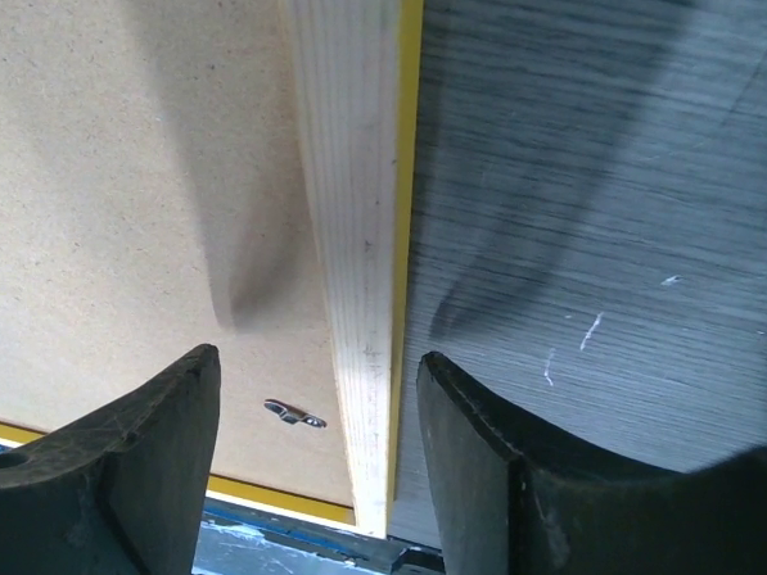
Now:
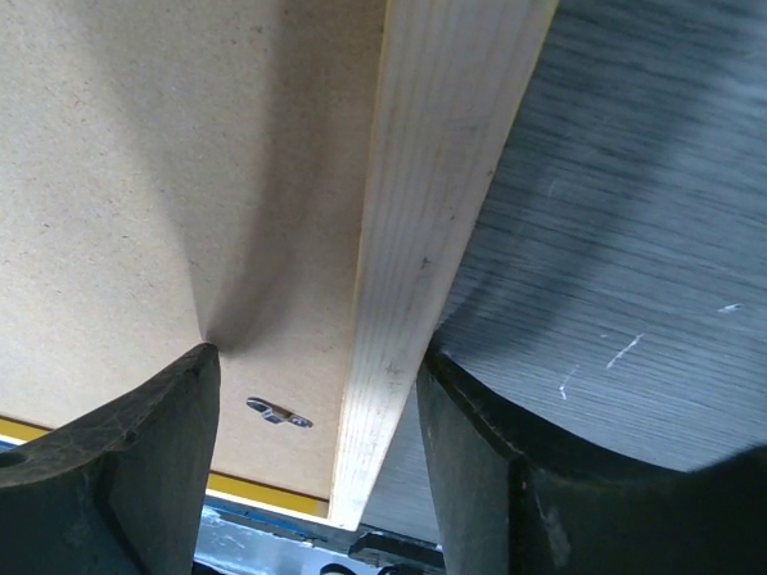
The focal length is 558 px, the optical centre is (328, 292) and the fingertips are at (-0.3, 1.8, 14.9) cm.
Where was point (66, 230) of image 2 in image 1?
[92, 247]
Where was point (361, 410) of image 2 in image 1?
[355, 397]
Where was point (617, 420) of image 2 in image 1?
[606, 404]
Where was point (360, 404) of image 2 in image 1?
[352, 391]
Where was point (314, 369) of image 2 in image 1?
[315, 364]
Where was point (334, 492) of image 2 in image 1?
[355, 493]
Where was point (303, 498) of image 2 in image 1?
[334, 507]
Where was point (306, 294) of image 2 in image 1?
[293, 290]
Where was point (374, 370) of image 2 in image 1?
[354, 354]
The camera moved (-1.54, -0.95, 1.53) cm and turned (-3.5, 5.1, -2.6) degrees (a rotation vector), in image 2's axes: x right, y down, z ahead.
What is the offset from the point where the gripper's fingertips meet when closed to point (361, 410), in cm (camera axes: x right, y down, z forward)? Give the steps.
Match in image 1: (355, 397)
Lens distortion: small
Corrected for the turn = (355, 397) rotated by (3.5, -5.1, 2.6) degrees = (301, 362)
Disparity in x = 301 - 361 = -60 px
Pixels from centre = 301 - 328 = -27 px
Depth = (focal length * move right - pixels from centre * move ahead) / disparity = (558 * (-1.54) - (-27) * 1.53) / (-60) = (-859.32 - (-41.31)) / (-60) = -818.01 / (-60) = 13.6 cm
Right of the camera = (x - centre x) * depth / focal length = (361 - 328) * 13.6 / 558 = 0.8 cm
Down from the camera = (y - centre y) * depth / focal length = (410 - 292) * 13.6 / 558 = 2.9 cm
Offset = (right, down, depth) - fingertips = (0.8, 2.9, 13.6) - (-0.3, 1.8, 14.9) = (1.1, 1.1, -1.3) cm
Between the fingers? yes
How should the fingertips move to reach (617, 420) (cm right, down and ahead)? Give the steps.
Match in image 1: (606, 404)
Lens distortion: small
Corrected for the turn = (606, 404) rotated by (3.5, -5.1, 2.6) degrees = (540, 376)
Disparity in x = 540 - 617 = -77 px
Pixels from centre = 540 - 328 = 212 px
Depth = (focal length * move right - pixels from centre * move ahead) / disparity = (558 * (-1.54) - 212 * 1.53) / (-77) = (-859.32 - 324.36) / (-77) = -1183.68 / (-77) = 15.4 cm
Right of the camera = (x - centre x) * depth / focal length = (617 - 328) * 15.4 / 558 = 8.0 cm
Down from the camera = (y - centre y) * depth / focal length = (420 - 292) * 15.4 / 558 = 3.5 cm
Offset = (right, down, depth) - fingertips = (8.0, 3.5, 15.4) - (-0.3, 1.8, 14.9) = (8.3, 1.7, 0.5) cm
Between the fingers? no
